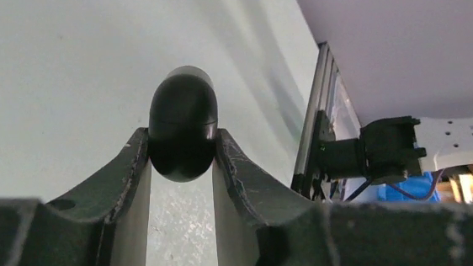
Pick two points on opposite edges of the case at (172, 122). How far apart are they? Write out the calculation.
Real size ≈ 2.4 cm
Edge pixels: (149, 121), (217, 126)
Apparent size = sqrt((217 - 149)^2 + (126 - 121)^2) = 68 px
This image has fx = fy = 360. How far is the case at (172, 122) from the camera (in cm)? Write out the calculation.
Depth = focal length * real size / apparent size = 360 * 2.4 / 68 = 12.7 cm
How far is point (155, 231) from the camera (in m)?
0.285
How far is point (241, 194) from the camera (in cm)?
8.2
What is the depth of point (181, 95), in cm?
12.6
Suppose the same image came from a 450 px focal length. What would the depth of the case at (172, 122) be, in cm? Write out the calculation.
Depth = focal length * real size / apparent size = 450 * 2.4 / 68 = 15.9 cm
